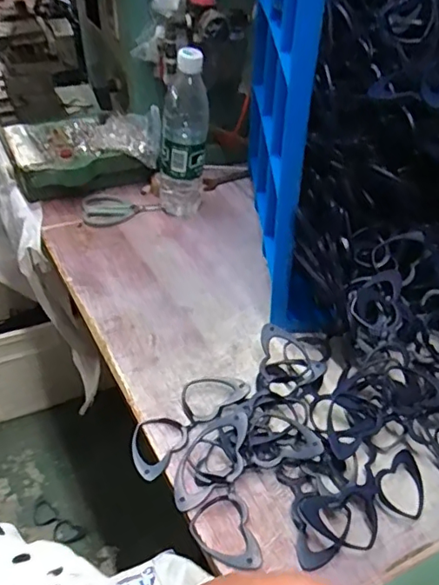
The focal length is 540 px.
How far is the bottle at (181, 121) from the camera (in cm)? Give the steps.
Opposite edges: (191, 46), (178, 216)
Actual size ≈ 25.0 cm
Size in the image = √((191 - 178)² + (216 - 46)²) = 170 px
Depth = focal length · actual size / size in the image = 540 · 25.0 / 170 = 79.4 cm
